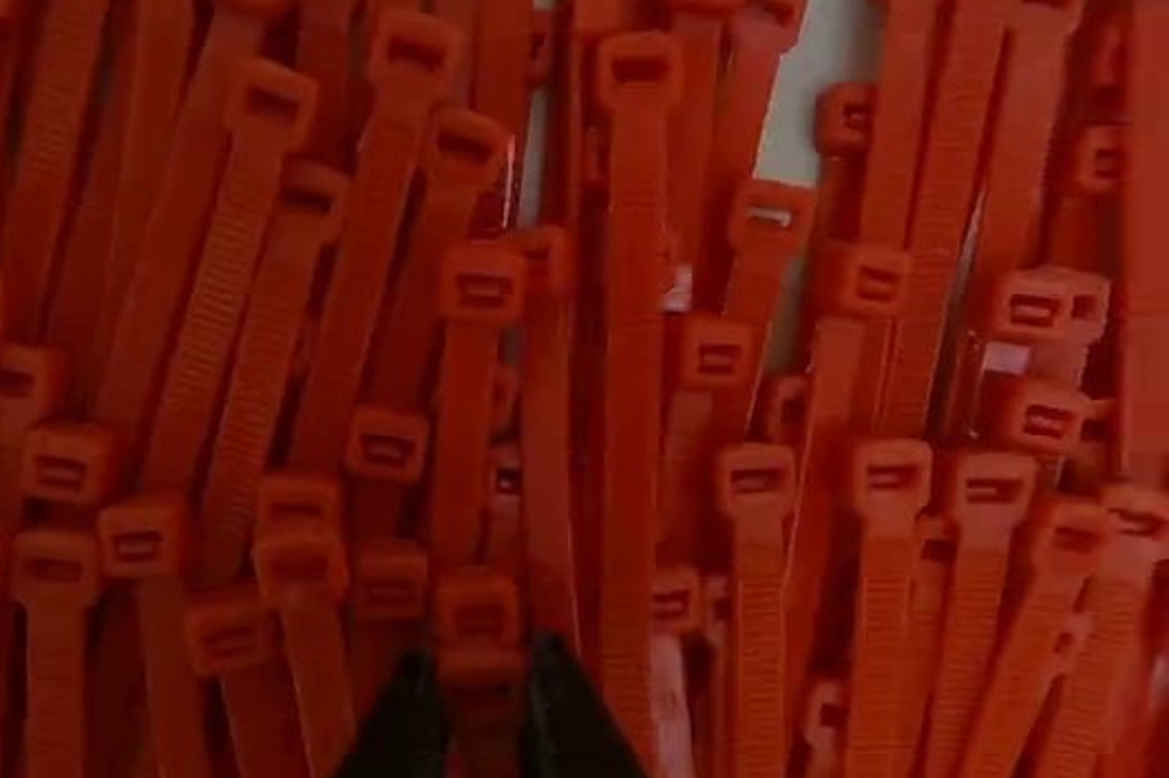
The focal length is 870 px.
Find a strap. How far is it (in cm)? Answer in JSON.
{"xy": [414, 56], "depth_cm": 9.6}
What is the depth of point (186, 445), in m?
0.10
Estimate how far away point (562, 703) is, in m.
0.08
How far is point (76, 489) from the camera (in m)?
0.10
